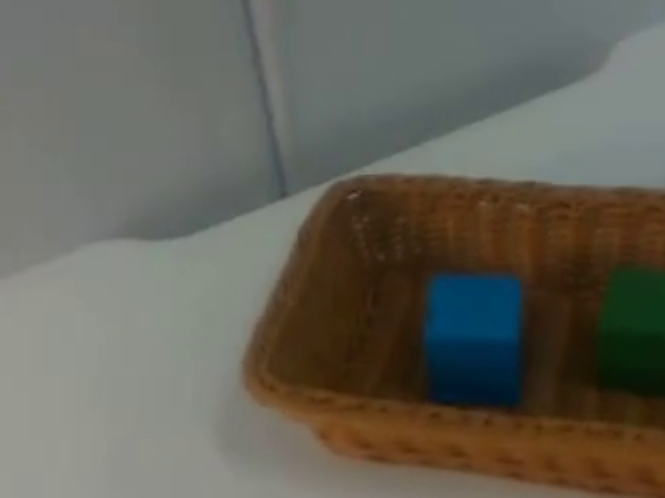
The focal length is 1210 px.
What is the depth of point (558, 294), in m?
0.712
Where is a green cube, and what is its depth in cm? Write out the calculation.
Location: (656, 306)
Opposite edges: (642, 394), (657, 270)
Apparent size = sqrt((657 - 642)^2 + (394 - 270)^2) = 125 px
Actual size ≈ 6.5 cm
Depth = focal length * actual size / apparent size = 1210 * 6.5 / 125 = 62.9 cm
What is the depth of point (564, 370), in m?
0.667
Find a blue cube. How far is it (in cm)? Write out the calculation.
Location: (475, 316)
Opposite edges: (425, 338), (520, 341)
Apparent size = sqrt((520 - 425)^2 + (341 - 338)^2) = 95 px
Actual size ≈ 4.8 cm
Depth = focal length * actual size / apparent size = 1210 * 4.8 / 95 = 61.1 cm
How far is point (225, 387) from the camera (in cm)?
69.0
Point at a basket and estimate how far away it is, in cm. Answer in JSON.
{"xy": [334, 356], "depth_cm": 67.5}
